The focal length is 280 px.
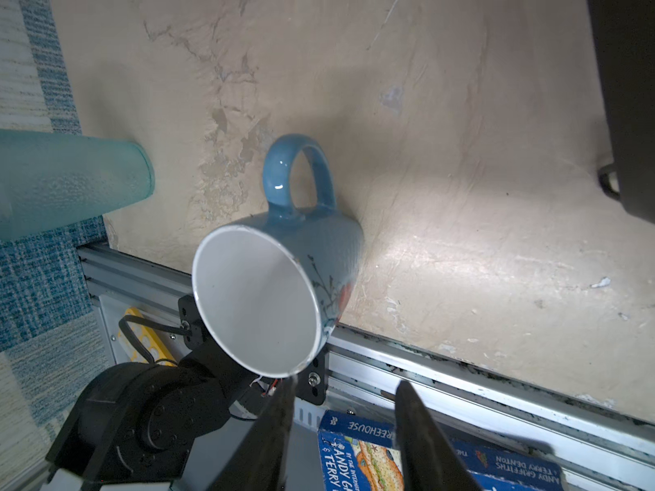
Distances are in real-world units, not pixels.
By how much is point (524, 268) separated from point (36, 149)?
1.219 ft

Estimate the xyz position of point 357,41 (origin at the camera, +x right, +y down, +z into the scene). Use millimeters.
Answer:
(21, -129, 185)

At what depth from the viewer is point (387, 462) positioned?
239 mm

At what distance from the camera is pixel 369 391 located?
0.892ft

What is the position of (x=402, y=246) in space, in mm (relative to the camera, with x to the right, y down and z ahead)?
(59, 1, 211)

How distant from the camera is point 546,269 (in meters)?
0.170

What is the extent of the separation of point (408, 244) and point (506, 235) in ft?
0.215

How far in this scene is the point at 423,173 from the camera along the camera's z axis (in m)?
0.189

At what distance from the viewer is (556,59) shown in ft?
0.463

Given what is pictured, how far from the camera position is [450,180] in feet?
0.597

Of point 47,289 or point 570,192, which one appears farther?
point 47,289

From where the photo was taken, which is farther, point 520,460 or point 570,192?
point 520,460

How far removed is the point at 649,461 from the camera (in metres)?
0.178

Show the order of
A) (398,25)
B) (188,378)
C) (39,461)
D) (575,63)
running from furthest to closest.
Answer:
(39,461)
(188,378)
(398,25)
(575,63)

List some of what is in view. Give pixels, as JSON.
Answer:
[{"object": "blue glazed handled mug", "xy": [279, 254]}]

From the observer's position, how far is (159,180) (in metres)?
0.313

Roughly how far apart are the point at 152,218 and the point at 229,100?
0.177m

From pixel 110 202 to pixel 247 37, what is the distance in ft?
0.647
